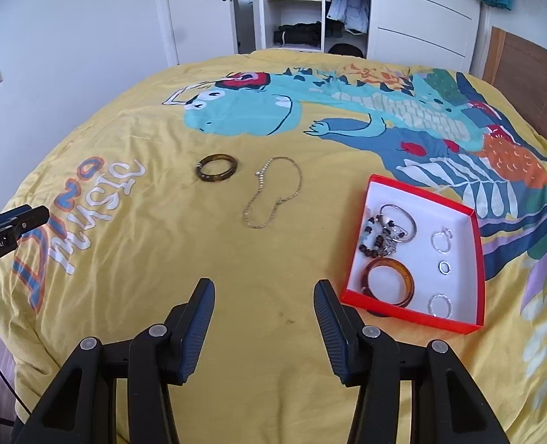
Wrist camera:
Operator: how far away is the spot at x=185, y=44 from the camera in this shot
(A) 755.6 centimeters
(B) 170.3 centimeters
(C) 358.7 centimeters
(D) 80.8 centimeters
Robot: (B) 170.3 centimeters
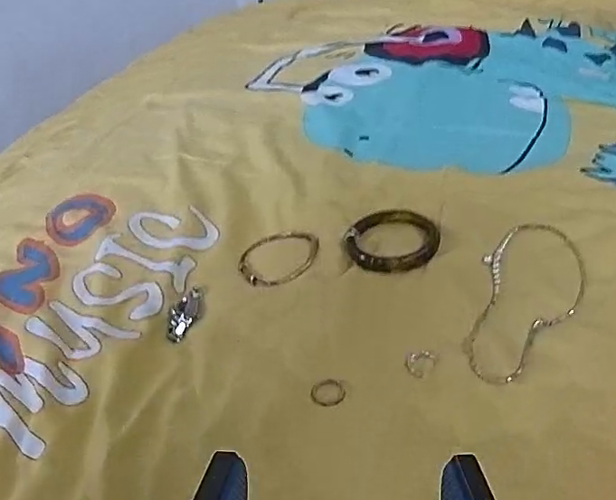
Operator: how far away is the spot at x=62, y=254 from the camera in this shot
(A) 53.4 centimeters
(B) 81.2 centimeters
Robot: (A) 53.4 centimeters
